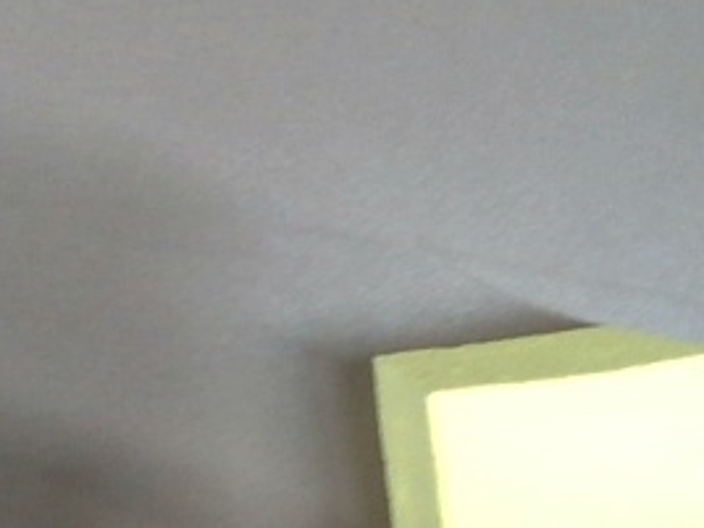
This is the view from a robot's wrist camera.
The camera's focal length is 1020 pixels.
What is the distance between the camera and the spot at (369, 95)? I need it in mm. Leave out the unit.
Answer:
253
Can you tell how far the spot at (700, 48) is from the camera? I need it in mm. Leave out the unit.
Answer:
265
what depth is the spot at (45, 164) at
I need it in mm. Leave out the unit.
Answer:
241
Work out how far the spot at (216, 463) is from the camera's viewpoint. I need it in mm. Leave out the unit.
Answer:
247
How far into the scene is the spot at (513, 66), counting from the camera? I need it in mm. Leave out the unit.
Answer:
258
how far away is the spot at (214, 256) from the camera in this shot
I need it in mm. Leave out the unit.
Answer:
247
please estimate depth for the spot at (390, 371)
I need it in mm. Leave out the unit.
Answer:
235
